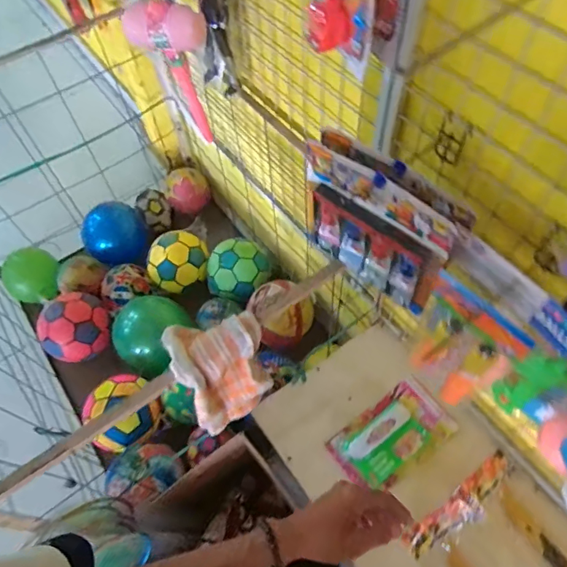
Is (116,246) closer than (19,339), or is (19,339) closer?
(19,339)

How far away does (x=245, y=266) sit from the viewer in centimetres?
145.8

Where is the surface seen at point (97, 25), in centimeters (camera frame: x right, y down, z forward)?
(-56.9, -79.1, 143.1)

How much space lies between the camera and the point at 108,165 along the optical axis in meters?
1.633

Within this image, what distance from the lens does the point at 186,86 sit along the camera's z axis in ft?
3.225

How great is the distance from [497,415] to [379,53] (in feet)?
2.380

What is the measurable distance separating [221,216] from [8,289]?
79.4 cm

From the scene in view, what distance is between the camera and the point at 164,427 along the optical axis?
4.313 ft

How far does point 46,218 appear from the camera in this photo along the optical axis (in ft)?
5.336

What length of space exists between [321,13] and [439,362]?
0.503m

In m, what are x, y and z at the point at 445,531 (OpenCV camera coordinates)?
(0.311, 0.476, 0.894)

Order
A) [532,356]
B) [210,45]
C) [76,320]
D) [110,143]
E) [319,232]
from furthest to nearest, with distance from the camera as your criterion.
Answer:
[110,143] → [76,320] → [210,45] → [319,232] → [532,356]

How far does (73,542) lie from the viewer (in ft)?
1.285

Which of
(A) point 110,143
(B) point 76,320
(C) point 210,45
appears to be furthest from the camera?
(A) point 110,143

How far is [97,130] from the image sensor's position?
1.543 metres

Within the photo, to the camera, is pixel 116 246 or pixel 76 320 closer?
pixel 76 320

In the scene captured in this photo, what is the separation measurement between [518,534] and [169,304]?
1.103 metres

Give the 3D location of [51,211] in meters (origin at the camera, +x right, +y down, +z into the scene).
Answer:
(-0.806, -0.251, 1.624)

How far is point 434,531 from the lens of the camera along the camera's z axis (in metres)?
0.898

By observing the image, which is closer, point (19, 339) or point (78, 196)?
point (19, 339)

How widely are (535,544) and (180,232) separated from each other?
3.942ft

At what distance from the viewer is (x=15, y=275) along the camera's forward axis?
1.635m

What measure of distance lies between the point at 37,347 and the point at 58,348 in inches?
2.41
